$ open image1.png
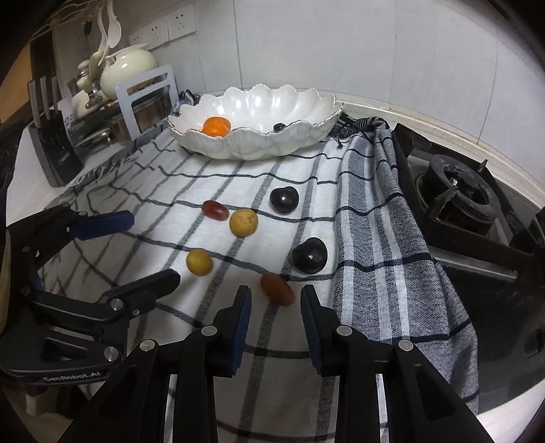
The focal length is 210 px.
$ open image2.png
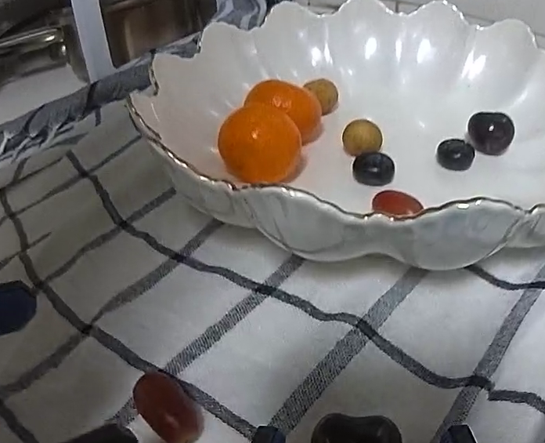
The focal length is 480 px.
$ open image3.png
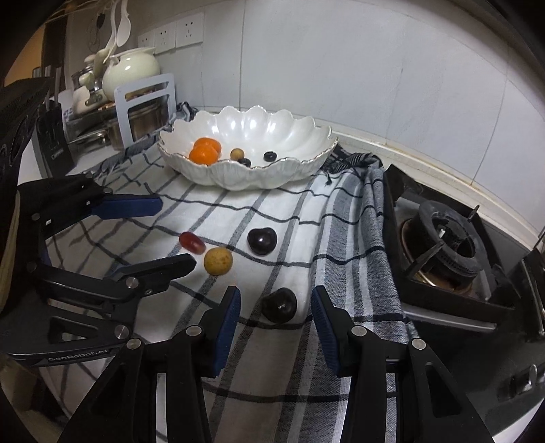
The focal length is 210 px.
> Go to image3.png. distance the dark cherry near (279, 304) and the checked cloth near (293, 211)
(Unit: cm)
13.3 cm
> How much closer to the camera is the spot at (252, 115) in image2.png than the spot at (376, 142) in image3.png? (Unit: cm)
13.1 cm
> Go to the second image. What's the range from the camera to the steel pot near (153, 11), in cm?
44.3 cm
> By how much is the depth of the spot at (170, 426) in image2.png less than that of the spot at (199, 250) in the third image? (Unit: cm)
4.0 cm
